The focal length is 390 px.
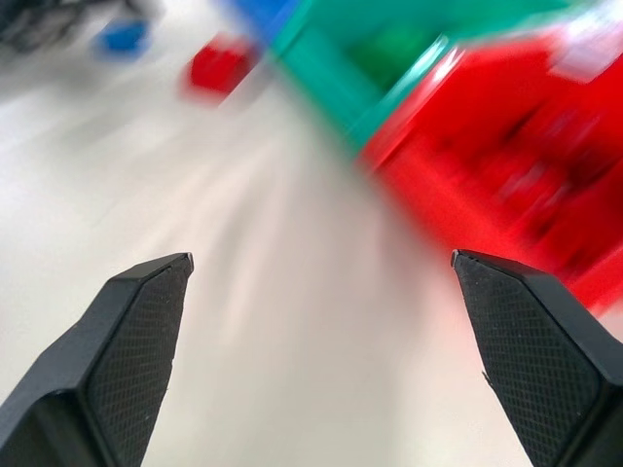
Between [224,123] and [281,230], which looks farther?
[224,123]

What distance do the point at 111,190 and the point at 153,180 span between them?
0.98 inches

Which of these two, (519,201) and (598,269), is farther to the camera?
(519,201)

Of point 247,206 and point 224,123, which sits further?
point 224,123

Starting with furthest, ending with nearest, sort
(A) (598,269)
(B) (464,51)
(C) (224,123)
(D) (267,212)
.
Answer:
1. (C) (224,123)
2. (D) (267,212)
3. (B) (464,51)
4. (A) (598,269)

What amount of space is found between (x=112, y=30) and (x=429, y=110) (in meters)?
0.26

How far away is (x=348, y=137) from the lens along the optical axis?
0.22 metres

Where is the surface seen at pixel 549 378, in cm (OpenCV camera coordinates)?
(4.2, 2.5, 6.5)

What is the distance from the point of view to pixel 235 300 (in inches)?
7.36

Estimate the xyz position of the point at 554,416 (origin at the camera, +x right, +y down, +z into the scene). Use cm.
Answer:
(4.2, 3.1, 6.4)

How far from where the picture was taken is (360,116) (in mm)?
215

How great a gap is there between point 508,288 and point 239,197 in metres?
0.18

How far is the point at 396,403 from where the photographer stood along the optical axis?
0.16 metres

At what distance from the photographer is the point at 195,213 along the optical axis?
222mm

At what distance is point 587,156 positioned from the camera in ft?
0.72

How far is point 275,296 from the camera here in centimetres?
18.9

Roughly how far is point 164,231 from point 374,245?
116 mm

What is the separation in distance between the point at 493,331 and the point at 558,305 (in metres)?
0.02

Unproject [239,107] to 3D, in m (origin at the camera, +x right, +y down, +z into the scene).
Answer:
(-0.050, -0.093, 0.289)

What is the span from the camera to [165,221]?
218 mm

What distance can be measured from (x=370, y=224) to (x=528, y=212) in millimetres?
79

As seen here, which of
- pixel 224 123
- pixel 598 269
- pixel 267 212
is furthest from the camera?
pixel 224 123

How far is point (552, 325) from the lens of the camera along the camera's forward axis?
65mm
